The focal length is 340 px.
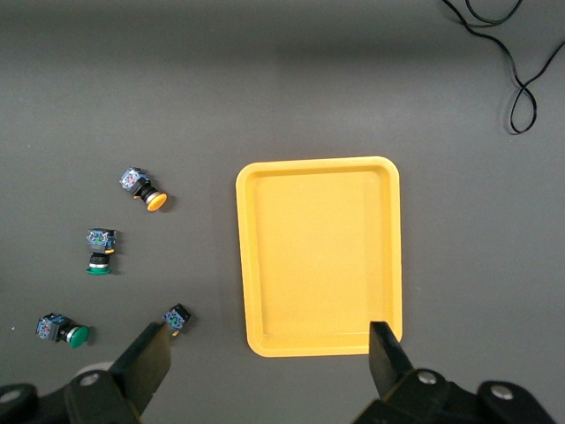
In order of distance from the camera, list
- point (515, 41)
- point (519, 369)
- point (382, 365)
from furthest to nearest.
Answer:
point (519, 369), point (515, 41), point (382, 365)

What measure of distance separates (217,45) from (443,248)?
1.696 ft

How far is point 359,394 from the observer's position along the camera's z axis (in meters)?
0.616

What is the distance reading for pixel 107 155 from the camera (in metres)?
0.598

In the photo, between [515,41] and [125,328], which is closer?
[515,41]

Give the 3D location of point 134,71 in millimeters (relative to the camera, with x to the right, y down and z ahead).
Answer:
(-258, -243, 582)

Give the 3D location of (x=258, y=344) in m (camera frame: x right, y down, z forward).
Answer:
(-0.046, 0.228, 0.594)

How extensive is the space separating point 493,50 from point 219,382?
741 millimetres

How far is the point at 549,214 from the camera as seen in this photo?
1.875ft

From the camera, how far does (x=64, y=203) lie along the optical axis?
610 millimetres

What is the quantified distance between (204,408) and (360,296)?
36.0cm

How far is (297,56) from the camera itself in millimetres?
567

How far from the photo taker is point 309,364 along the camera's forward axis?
0.616 m

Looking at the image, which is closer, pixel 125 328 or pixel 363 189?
pixel 363 189

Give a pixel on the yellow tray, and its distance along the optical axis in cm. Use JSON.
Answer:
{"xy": [320, 254], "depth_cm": 59.5}

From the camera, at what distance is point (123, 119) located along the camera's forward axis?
0.591 m

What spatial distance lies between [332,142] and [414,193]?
164 mm

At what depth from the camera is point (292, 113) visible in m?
0.577
